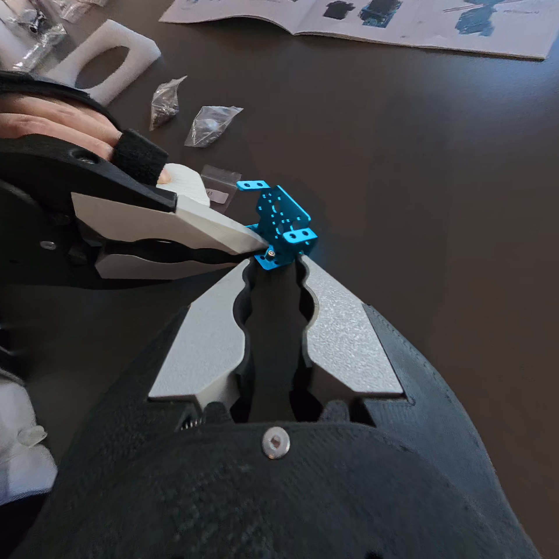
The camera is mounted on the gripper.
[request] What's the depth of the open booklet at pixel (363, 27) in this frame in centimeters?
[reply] Approximately 21.7 cm.
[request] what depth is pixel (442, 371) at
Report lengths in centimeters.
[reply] Approximately 12.8 cm.
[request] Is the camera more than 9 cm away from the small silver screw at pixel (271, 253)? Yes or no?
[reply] Yes.
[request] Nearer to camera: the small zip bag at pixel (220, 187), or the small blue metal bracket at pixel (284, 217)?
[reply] The small blue metal bracket.
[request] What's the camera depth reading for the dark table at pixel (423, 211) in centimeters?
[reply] Approximately 15.6 cm.
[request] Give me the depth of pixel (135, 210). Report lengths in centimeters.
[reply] Approximately 11.0 cm.
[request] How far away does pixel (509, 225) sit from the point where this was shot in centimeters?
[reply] Approximately 14.2 cm.
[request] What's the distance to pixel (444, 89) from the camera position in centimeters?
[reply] Approximately 18.1 cm.
